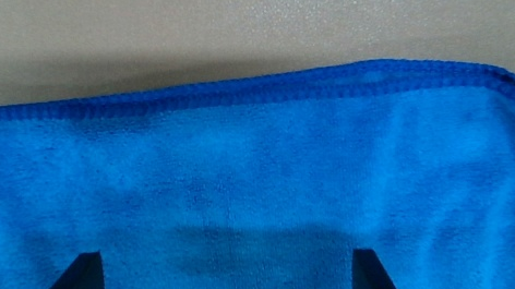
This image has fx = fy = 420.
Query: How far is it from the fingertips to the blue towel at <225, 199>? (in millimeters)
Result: ~23 millimeters
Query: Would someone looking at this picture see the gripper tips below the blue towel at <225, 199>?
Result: yes
